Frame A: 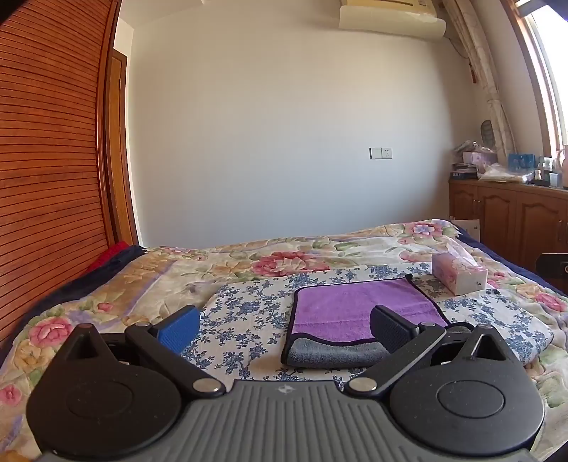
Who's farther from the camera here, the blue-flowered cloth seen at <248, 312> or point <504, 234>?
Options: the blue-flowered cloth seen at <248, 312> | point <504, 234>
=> point <504, 234>
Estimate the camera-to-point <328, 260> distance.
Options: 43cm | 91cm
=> 91cm
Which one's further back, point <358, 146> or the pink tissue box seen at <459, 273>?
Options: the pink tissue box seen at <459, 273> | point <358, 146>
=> point <358, 146>
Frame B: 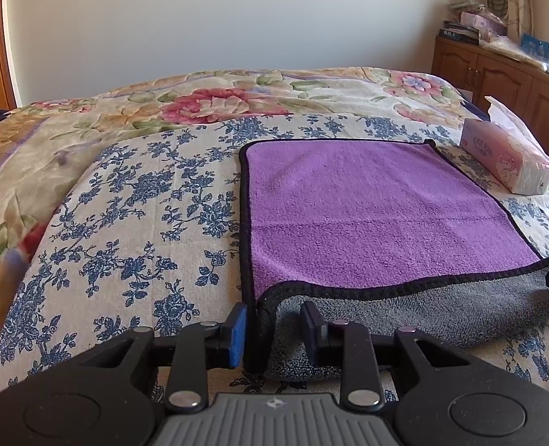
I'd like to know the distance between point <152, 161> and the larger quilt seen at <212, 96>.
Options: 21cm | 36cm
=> 36cm
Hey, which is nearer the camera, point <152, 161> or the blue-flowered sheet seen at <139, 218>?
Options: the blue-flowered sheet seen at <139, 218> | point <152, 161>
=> the blue-flowered sheet seen at <139, 218>
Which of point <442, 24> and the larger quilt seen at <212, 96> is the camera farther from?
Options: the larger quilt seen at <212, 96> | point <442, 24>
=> point <442, 24>
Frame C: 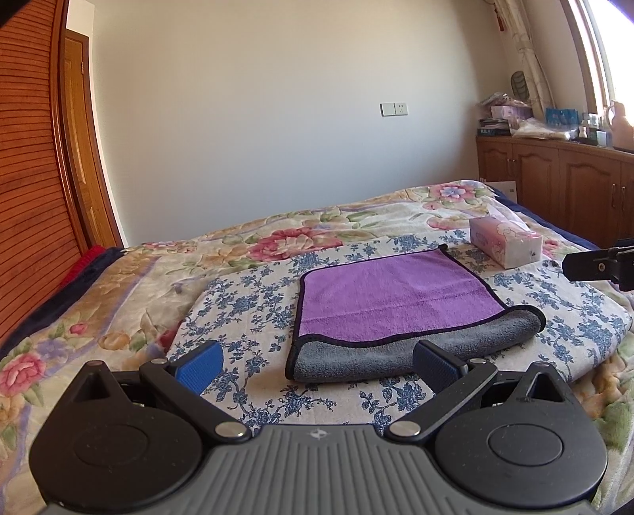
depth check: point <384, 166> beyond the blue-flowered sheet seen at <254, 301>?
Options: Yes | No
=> Yes
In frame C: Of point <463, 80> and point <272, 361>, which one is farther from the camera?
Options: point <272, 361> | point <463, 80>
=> point <463, 80>
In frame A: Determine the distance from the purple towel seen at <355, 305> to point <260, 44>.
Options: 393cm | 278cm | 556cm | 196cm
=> 196cm
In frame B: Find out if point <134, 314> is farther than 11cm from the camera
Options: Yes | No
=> Yes
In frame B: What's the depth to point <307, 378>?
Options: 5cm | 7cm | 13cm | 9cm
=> 13cm
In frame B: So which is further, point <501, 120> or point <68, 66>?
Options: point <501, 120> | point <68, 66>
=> point <68, 66>
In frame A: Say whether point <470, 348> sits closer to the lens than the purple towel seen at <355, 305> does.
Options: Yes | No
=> Yes
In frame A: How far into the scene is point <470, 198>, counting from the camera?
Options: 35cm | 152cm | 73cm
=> 152cm
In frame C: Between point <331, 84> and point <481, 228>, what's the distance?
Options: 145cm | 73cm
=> 145cm
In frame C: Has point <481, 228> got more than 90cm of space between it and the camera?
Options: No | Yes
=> No
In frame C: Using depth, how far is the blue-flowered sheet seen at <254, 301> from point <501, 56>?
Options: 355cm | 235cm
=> 235cm
